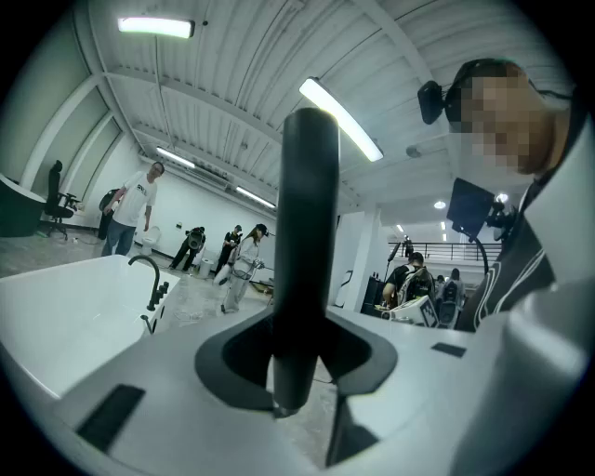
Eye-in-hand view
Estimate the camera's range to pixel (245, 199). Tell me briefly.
Measured from the camera, pixel (245, 199) is 4669 mm away.
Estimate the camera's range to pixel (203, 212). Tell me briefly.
Measured from the camera, pixel (203, 212) is 4058 mm away.
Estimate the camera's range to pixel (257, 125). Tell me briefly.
Measured from the camera, pixel (257, 125) is 1693 mm away.
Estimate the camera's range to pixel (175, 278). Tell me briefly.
Measured from the camera, pixel (175, 278) is 1152 mm away.
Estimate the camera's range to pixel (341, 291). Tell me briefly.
Measured from the camera, pixel (341, 291) is 2949 mm away.
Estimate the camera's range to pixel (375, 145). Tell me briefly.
Measured from the camera, pixel (375, 145) is 1292 mm away.
